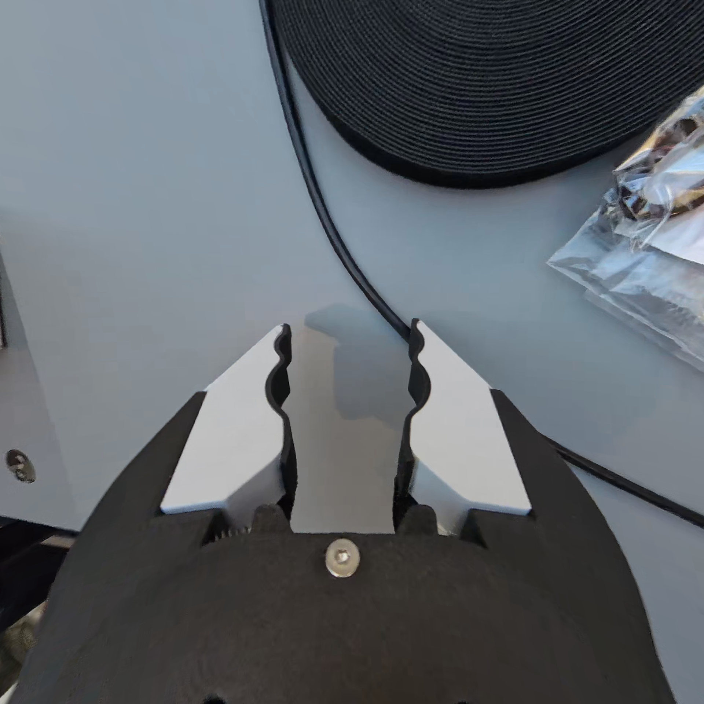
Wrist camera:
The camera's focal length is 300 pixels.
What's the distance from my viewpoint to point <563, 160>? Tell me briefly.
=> About 109 mm.
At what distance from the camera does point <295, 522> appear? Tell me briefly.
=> Maybe 203 mm.
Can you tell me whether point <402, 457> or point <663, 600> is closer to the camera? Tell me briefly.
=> Point <402, 457> sits closer.
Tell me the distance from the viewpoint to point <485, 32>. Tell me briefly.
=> About 104 mm from the camera.
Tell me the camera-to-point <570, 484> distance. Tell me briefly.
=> It's roughly 65 mm from the lens.
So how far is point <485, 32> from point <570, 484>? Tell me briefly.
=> I get 147 mm.
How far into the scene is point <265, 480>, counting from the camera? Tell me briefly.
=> I'd estimate 68 mm.
